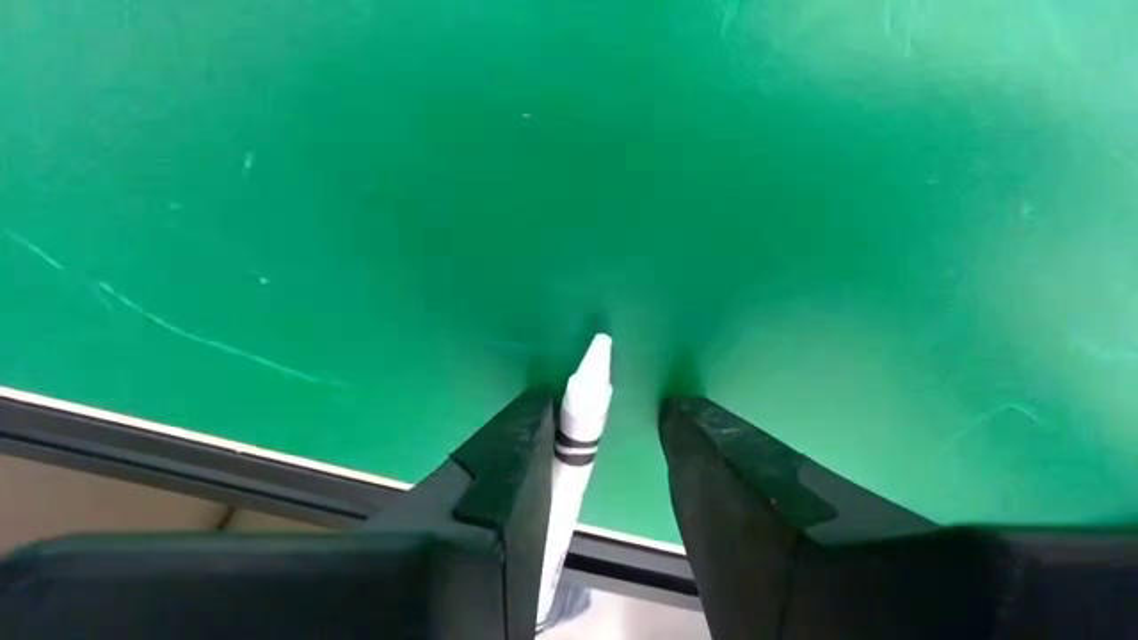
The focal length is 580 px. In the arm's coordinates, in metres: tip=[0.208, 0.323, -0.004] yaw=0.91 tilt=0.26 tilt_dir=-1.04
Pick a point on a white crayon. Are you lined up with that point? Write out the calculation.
White crayon: pixel (578, 436)
Spot straight below the gripper: (621, 412)
Offset right in the picture ≈ -0.008 m
Offset up in the picture ≈ -0.003 m
Picture right, in the arm's axes = (cos(yaw), sin(yaw)) = (cos(0.91), sin(0.91)) = (0.614, 0.790)
Picture up, in the arm's axes = (-sin(yaw), cos(yaw)) = (-0.790, 0.614)
Move = offset right × picture right + offset up × picture up = -0.008 × (0.614, 0.790) + (-0.003) × (-0.790, 0.614) = (-0.003, -0.008) m
Target = tip + move = (0.208, 0.323) + (-0.003, -0.008) = (0.205, 0.315) m
Length of the move = √((-0.003)² + (-0.008)²) = 0.009 m
Lined up (within 0.02 m)? 0.009 < 0.02, so yes
